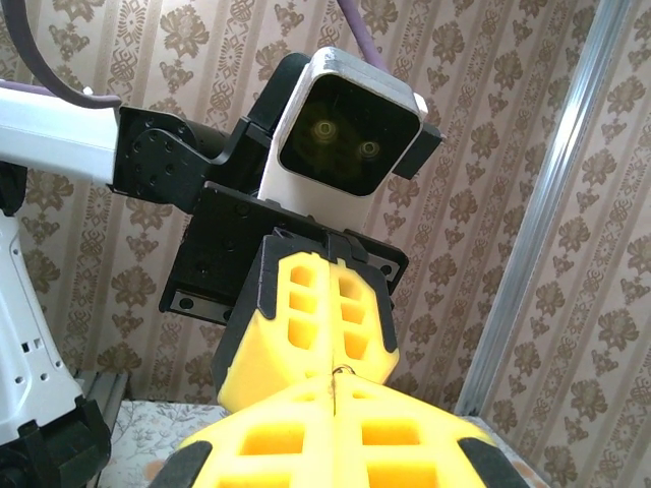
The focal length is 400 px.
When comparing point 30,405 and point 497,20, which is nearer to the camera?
point 30,405

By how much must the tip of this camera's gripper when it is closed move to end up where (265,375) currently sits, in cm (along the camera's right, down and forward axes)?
(-1.8, 0.1, 1.6)

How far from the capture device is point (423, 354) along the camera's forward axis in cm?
85.9

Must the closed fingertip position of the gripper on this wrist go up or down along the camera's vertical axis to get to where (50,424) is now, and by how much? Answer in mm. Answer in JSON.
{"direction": "down", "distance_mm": 116}

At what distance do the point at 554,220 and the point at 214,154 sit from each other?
77.9cm

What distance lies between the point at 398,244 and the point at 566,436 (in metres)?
0.464

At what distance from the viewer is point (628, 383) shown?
2.099 ft

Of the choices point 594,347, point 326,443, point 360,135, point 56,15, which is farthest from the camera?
point 594,347

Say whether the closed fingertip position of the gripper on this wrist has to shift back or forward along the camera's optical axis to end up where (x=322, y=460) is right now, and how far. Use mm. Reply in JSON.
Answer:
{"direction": "back", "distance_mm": 34}

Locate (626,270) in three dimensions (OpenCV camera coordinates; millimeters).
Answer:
(512, 47, 676)

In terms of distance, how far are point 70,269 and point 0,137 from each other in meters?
0.373

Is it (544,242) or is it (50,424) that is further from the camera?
(544,242)

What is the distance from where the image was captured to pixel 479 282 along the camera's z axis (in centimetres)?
85.5

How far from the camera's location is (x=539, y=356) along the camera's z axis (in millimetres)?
797

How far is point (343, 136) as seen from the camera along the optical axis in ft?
0.477

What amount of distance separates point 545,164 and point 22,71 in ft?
3.021

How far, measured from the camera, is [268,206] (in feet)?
0.515

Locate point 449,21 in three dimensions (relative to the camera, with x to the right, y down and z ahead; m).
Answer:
(0.213, -0.391, 0.694)

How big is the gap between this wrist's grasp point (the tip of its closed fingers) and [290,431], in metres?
0.024

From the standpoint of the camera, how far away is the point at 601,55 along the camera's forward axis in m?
0.769

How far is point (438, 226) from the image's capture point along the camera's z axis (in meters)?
0.791

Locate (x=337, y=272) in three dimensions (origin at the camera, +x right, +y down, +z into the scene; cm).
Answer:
(0.3, 1.1, 14.5)

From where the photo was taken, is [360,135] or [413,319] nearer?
[360,135]

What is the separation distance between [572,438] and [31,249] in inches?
37.53

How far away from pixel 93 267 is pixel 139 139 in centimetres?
46.1

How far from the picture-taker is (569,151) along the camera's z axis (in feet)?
2.609

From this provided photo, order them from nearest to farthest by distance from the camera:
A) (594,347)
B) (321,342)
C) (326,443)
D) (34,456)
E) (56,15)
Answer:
(326,443)
(321,342)
(34,456)
(56,15)
(594,347)
